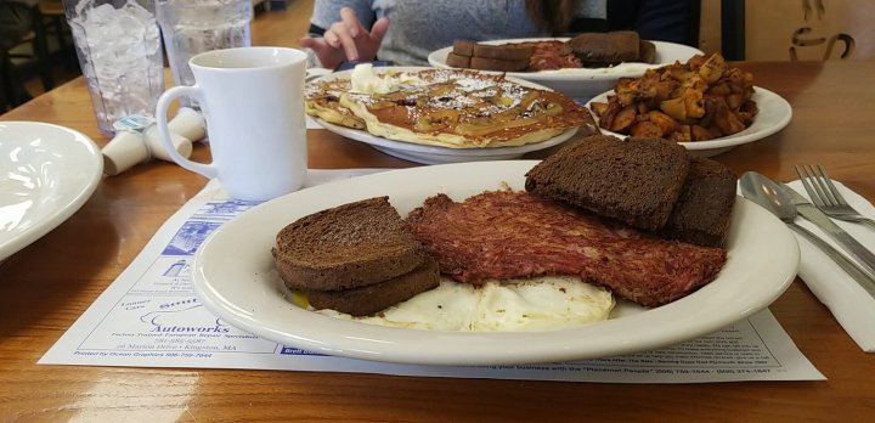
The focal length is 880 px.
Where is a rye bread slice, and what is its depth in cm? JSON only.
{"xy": [615, 178], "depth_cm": 48.2}
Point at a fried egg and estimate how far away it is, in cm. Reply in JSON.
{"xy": [498, 305], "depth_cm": 41.3}
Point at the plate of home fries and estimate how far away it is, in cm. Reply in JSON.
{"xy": [693, 107], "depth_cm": 64.7}
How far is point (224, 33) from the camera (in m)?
0.793
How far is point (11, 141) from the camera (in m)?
0.613
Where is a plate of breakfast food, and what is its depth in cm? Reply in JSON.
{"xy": [504, 258], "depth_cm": 44.0}
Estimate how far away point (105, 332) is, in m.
0.430
